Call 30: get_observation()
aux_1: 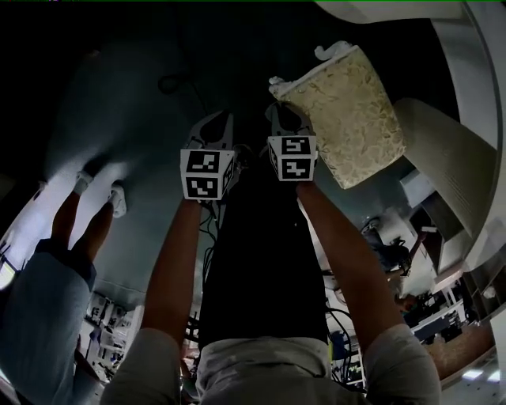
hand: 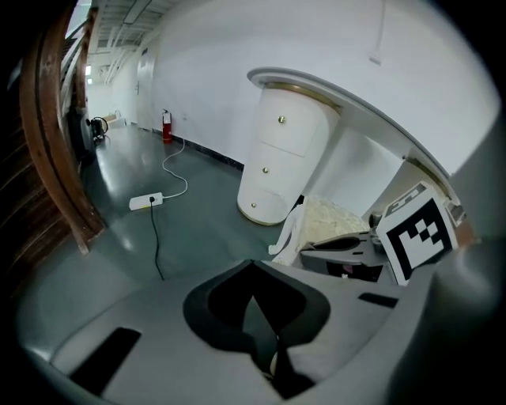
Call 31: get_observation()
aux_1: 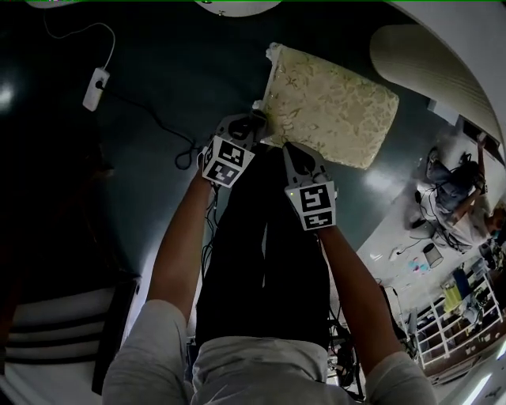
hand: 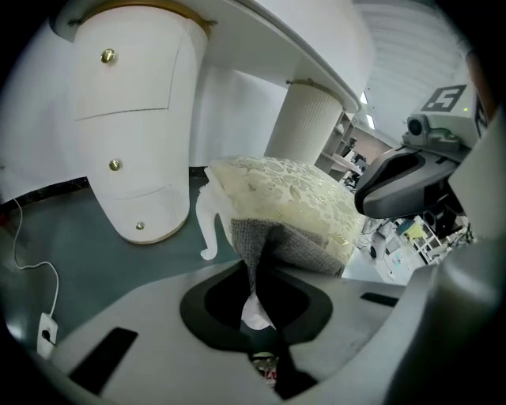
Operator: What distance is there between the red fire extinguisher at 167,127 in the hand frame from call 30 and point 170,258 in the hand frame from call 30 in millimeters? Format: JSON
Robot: {"estimate_mm": 1780}
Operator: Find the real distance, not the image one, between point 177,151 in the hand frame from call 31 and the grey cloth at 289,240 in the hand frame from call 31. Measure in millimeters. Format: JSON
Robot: {"estimate_mm": 389}
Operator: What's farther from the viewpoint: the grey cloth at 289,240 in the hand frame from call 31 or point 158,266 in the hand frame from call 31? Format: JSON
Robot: {"estimate": "point 158,266 in the hand frame from call 31"}
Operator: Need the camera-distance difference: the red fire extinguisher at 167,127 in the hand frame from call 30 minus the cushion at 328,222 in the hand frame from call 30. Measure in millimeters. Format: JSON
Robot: {"estimate_mm": 1082}
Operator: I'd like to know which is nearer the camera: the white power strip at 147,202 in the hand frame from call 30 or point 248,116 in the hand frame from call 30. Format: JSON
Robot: {"estimate": "white power strip at 147,202 in the hand frame from call 30"}
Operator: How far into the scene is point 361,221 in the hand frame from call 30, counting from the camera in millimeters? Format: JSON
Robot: {"estimate_mm": 304}
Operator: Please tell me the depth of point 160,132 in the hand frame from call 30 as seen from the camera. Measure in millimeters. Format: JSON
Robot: {"estimate_mm": 1640}
